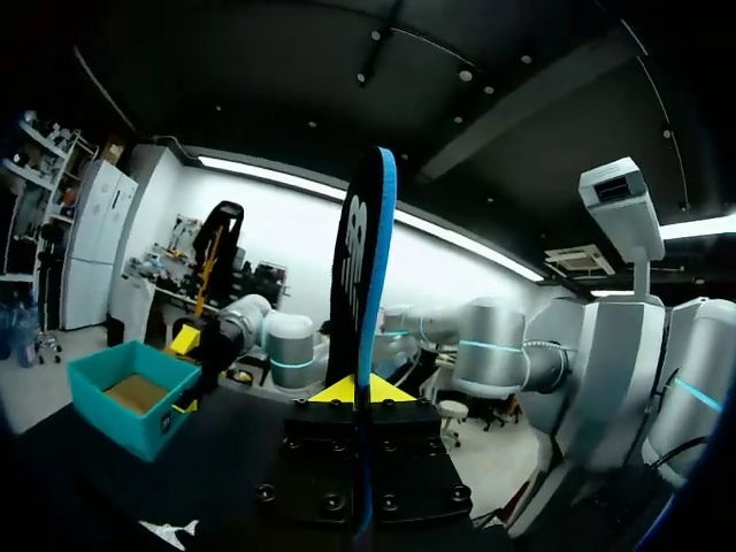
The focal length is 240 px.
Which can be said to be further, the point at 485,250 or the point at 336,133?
the point at 485,250

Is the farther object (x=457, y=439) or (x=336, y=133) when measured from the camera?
(x=336, y=133)

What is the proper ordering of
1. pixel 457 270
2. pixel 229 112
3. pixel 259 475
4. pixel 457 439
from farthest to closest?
1. pixel 457 270
2. pixel 229 112
3. pixel 457 439
4. pixel 259 475

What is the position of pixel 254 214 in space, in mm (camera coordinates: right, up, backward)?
(-1523, 926, -2993)

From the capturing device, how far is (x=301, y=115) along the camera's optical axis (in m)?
2.56

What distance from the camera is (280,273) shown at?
108.28 inches

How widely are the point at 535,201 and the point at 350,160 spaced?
9.043 ft

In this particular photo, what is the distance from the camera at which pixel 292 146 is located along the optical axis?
2793mm

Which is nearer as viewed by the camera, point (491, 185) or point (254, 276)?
point (254, 276)

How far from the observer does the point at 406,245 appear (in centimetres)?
354.5

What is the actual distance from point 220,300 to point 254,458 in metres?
2.45

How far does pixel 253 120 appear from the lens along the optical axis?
101.72 inches

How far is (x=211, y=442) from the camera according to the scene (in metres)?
0.46

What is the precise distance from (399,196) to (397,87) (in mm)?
1552

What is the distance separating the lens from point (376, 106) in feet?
7.21

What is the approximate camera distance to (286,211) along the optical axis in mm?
3117

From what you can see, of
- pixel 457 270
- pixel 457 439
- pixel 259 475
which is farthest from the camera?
pixel 457 270

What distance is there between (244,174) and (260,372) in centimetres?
275.4

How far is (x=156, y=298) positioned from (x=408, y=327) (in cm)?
359.0

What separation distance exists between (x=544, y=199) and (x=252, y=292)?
4.08 m

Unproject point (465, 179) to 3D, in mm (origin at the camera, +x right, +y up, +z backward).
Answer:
(1430, 1477, -3090)

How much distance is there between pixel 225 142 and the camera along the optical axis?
254.3 cm

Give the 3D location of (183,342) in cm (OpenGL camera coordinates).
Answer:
(-21.6, -7.1, -22.2)
